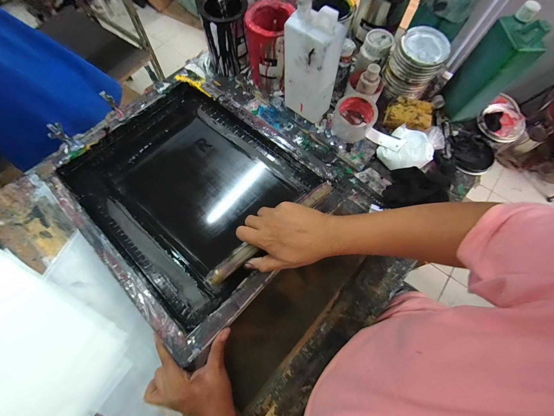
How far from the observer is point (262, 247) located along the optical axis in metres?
0.356

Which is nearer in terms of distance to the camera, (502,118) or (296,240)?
(296,240)

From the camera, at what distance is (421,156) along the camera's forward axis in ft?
1.750

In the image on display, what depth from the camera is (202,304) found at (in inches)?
16.60

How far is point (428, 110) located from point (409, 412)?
1.901 ft

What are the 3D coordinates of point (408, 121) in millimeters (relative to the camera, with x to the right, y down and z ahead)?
(299, -195, 565)

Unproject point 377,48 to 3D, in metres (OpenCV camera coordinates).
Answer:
(0.222, -0.351, 0.550)

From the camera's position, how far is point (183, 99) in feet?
2.073

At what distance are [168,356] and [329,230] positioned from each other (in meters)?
0.298

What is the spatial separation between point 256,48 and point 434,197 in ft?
1.601

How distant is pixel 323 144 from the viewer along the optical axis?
589 millimetres

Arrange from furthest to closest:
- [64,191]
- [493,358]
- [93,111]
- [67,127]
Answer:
[93,111] > [67,127] > [64,191] > [493,358]

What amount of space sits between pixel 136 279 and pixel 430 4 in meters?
0.771

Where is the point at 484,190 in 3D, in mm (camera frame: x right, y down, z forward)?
(1224, -103, 1475)

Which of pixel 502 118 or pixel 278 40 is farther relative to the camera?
pixel 502 118

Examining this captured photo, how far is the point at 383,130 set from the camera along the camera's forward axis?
0.593m

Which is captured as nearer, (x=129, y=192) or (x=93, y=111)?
(x=129, y=192)

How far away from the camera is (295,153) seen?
0.500m

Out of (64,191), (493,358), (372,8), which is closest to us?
(493,358)

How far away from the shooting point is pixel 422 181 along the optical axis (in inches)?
20.77

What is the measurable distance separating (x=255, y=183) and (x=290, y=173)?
76 millimetres

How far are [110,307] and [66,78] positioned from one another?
0.610 m

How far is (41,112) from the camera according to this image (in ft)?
1.933
